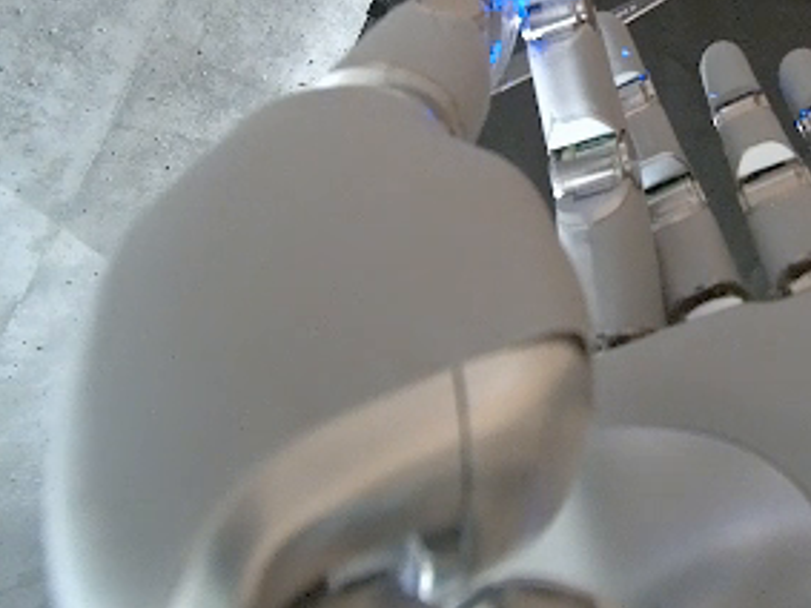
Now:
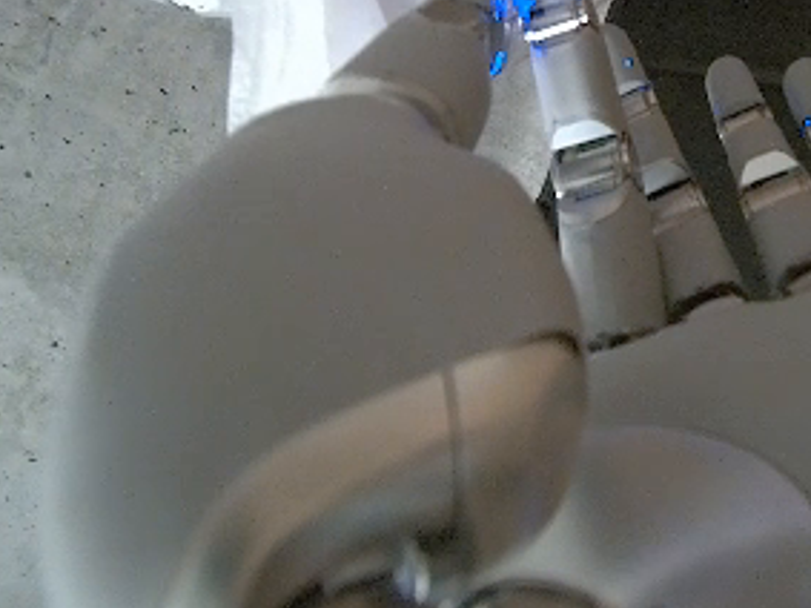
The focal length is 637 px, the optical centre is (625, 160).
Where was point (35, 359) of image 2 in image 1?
out of view
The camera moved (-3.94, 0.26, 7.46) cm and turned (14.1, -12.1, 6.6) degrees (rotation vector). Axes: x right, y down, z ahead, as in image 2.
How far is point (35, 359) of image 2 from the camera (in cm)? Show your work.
Same point in image 1: out of view, so can't triangulate
Depth by eye ≈ 68.1 cm
